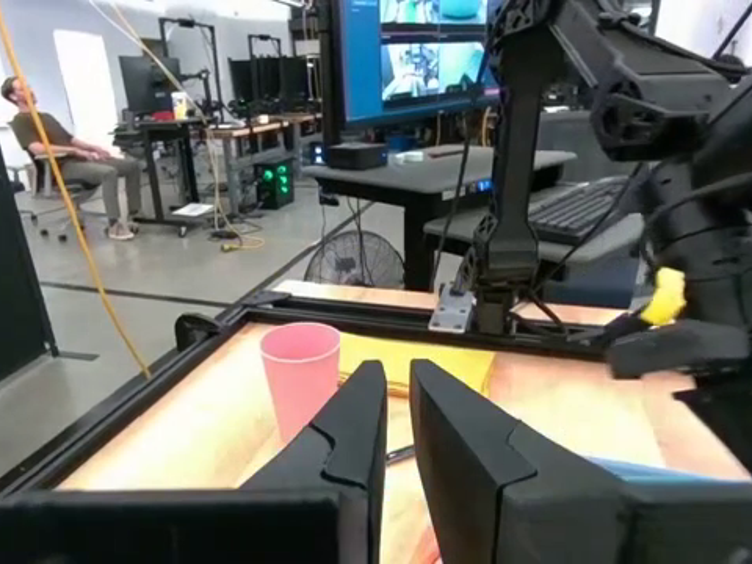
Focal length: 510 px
Input: How far should the end effector advance along its axis to be level with the pink cup @ (300, 345)?
1: 14.6 in 2: 30.3 in 3: 3.4 in 4: 7.0 in
Output: 1
Input: Exercise: find the lateral displacement from the fingertips to the pink cup @ (300, 345).
1: 2.2 in left 2: 2.2 in right
Output: 1
